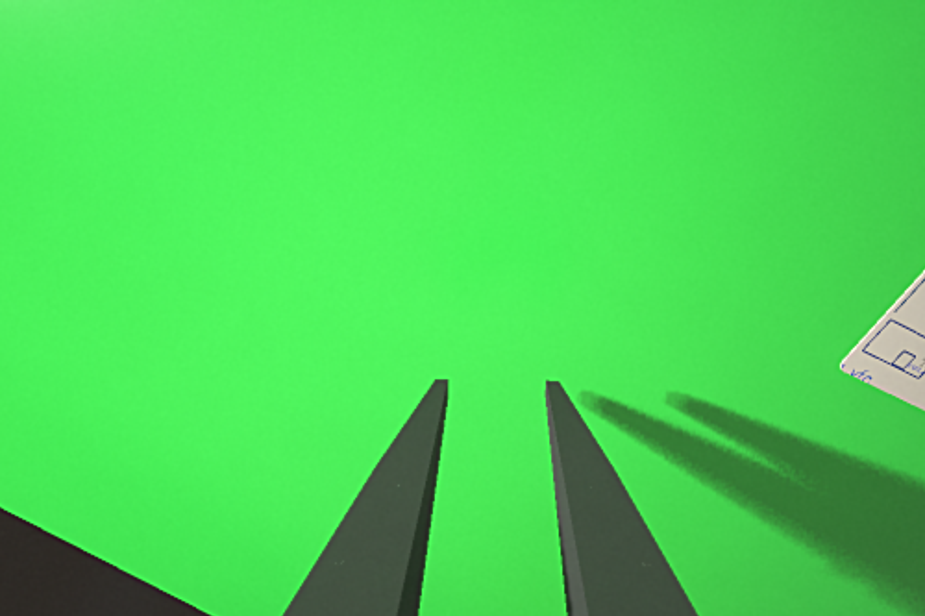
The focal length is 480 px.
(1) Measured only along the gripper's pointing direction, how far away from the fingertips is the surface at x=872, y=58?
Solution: About 3.5 centimeters.
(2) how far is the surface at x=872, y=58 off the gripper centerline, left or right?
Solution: 10.9 centimeters to the right.
